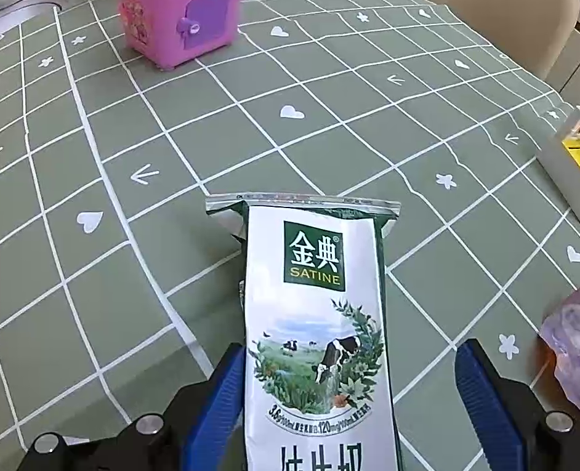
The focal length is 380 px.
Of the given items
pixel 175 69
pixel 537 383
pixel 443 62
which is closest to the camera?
pixel 537 383

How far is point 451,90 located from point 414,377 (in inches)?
9.29

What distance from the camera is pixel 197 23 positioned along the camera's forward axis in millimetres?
222

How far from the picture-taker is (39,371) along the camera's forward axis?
0.13 m

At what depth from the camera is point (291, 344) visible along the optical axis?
10.9 centimetres

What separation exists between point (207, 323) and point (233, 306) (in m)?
0.01

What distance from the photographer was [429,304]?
0.17m

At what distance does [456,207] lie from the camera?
0.21m

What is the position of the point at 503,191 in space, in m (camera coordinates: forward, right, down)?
(0.222, 0.140, -0.031)

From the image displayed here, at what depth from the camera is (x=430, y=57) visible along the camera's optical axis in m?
0.30

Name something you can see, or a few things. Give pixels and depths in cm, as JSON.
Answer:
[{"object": "wrapper", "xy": [577, 332], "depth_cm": 16.5}, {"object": "green checked tablecloth", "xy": [78, 141], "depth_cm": 19.9}]

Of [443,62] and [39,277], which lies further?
[443,62]

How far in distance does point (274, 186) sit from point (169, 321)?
87 mm

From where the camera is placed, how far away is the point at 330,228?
143 millimetres

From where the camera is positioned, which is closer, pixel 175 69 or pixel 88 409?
pixel 88 409

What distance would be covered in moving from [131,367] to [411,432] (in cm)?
12.0

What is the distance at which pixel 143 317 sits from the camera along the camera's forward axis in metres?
0.15

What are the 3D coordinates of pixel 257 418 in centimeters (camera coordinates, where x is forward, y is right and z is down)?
(9.8, -1.1, 5.1)
